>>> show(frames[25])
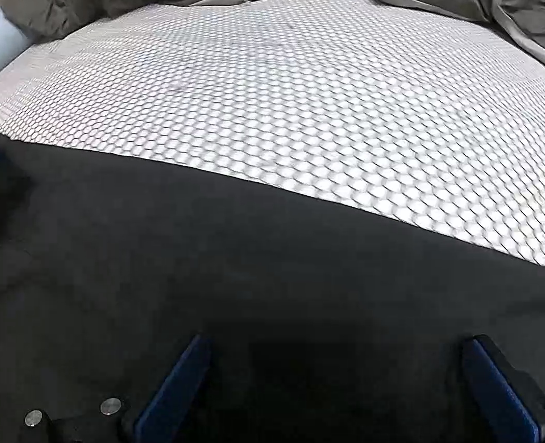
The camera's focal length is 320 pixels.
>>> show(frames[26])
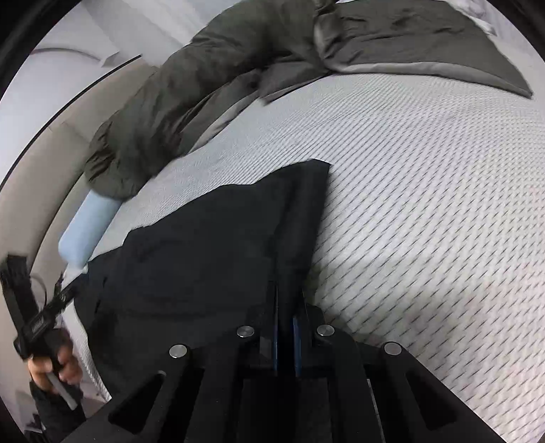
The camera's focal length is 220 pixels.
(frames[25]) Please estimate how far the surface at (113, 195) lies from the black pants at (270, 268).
10.4 centimeters
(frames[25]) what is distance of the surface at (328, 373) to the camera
10.9 centimeters
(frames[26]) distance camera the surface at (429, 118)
18.7 centimeters
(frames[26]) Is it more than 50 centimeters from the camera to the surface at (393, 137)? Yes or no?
No
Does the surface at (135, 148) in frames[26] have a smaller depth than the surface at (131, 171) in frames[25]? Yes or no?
No
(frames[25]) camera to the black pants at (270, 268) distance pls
13.9 centimeters
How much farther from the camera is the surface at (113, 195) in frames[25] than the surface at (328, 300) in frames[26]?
3.6 centimeters
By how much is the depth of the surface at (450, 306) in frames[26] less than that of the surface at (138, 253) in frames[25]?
6.1 centimeters
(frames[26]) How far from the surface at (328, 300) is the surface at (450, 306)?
8.0 centimeters
